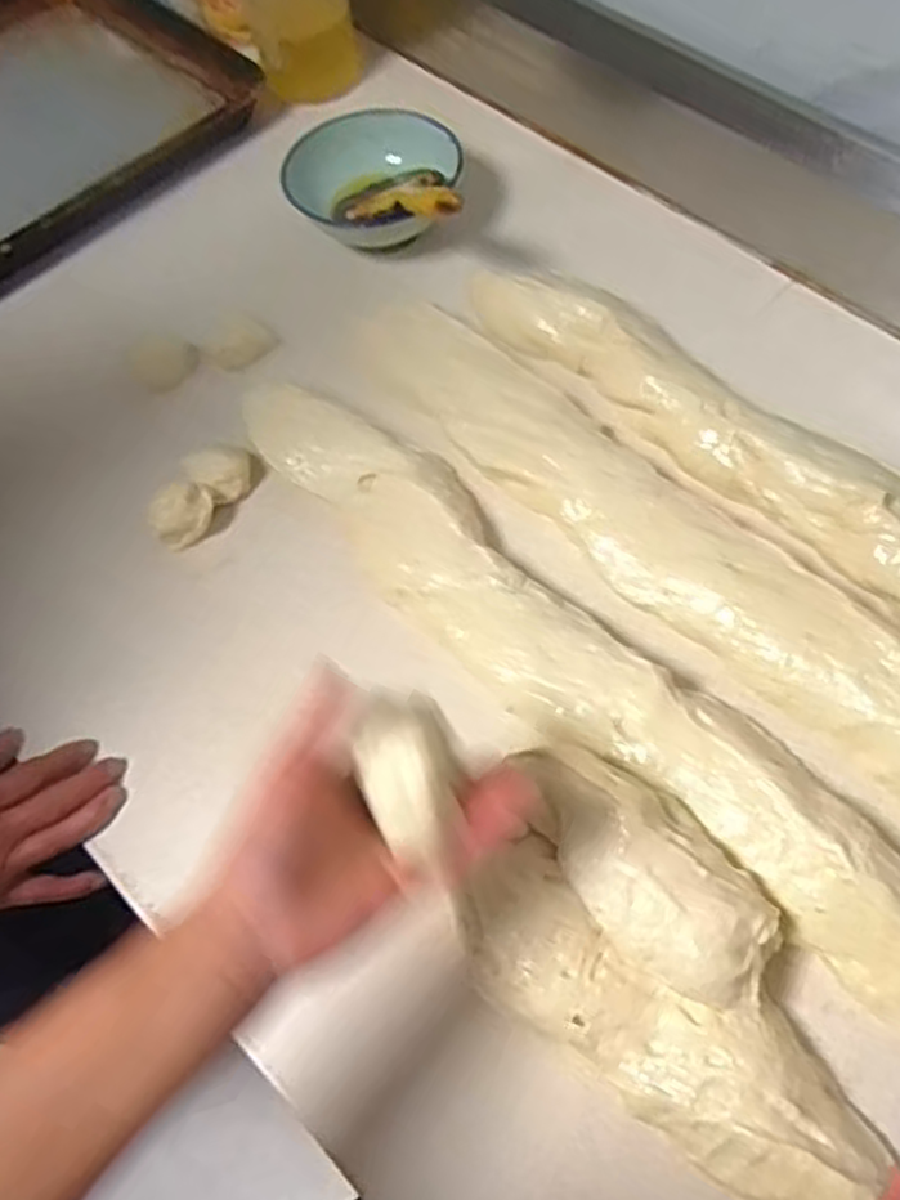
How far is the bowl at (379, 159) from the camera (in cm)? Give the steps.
Edges: (279, 171), (464, 170)
True size ≈ 17.3 cm
Size in the image = √((464 - 279)² + (171 - 170)²) = 185 px
Focal length ≈ 950 px
Depth = focal length · true size / size in the image = 950 · 17.3 / 185 = 88.8 cm
